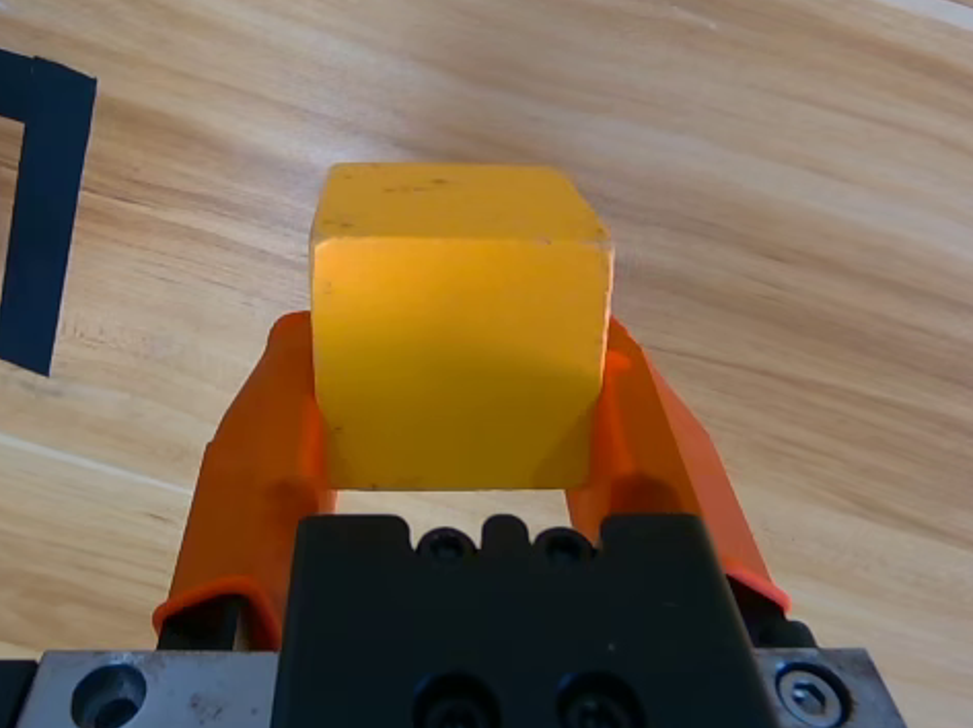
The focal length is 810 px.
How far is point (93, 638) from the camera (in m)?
0.307
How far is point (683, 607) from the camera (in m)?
0.072
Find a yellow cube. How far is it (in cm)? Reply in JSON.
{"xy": [461, 276], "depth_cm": 11.1}
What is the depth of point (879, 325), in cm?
24.9
